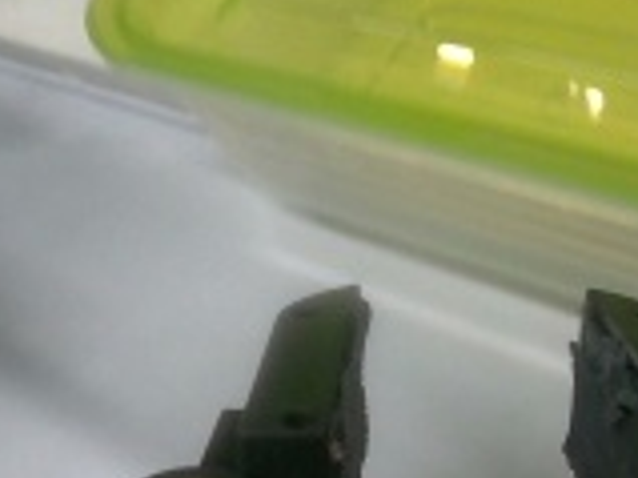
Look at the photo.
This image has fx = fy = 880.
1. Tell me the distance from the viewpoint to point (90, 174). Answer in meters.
0.248 metres
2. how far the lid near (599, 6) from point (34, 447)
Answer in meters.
0.166 metres
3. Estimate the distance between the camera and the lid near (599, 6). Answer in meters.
0.209 metres
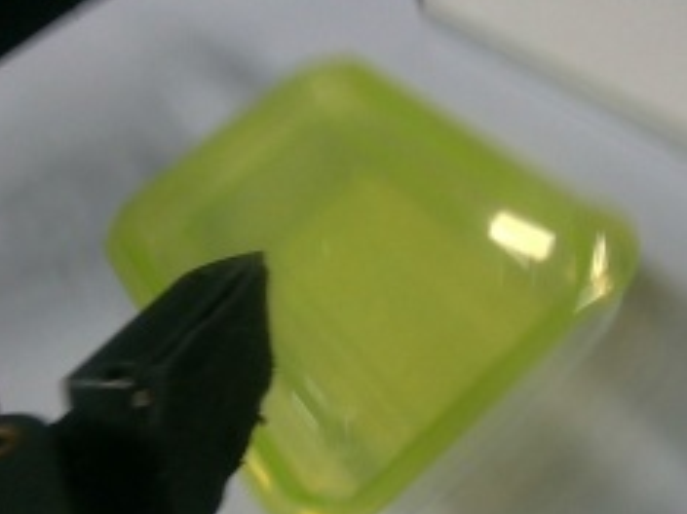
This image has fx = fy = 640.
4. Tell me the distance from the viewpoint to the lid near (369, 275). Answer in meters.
0.239 metres
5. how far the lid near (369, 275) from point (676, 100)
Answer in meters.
0.127 metres
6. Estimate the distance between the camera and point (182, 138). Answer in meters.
0.336 metres
